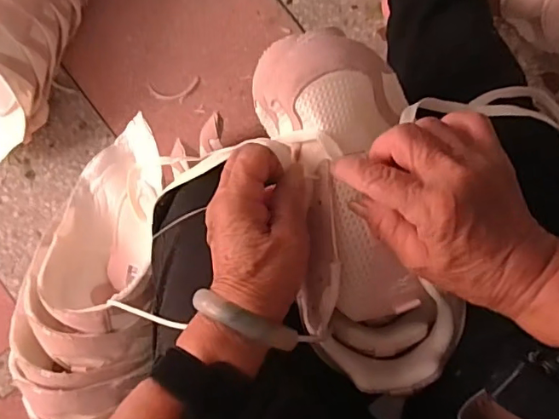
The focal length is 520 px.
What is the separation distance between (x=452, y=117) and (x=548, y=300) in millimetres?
119

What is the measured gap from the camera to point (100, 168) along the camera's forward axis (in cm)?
56.7

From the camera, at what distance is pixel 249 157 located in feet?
1.03

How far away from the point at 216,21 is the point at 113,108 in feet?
0.64

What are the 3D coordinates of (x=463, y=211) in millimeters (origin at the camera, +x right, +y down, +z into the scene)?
(95, 1, 274)

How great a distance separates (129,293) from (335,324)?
194mm

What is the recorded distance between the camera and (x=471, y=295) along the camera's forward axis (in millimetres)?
293

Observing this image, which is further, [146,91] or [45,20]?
[146,91]

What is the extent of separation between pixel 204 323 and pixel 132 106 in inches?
21.28

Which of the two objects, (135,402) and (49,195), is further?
(49,195)

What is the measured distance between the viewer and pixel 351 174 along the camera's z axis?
1.001ft

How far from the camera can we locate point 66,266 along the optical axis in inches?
21.90

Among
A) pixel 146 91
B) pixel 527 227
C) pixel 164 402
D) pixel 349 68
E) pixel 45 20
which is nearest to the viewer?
pixel 164 402

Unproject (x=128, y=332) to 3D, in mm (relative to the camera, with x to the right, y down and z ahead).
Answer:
(-146, 119, 490)

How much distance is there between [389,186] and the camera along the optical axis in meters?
0.29

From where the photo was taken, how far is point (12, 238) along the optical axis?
2.574 feet

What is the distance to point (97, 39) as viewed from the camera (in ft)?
2.47

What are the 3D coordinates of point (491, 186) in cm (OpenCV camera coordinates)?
(11.4, -1.2, 28.8)

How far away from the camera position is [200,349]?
0.28 metres

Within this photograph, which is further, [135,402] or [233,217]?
[233,217]

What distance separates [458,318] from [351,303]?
0.244 feet

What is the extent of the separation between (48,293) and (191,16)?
447 mm

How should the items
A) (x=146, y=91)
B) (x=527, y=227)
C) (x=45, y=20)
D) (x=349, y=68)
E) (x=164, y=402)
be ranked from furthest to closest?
(x=146, y=91) > (x=45, y=20) > (x=349, y=68) > (x=527, y=227) > (x=164, y=402)
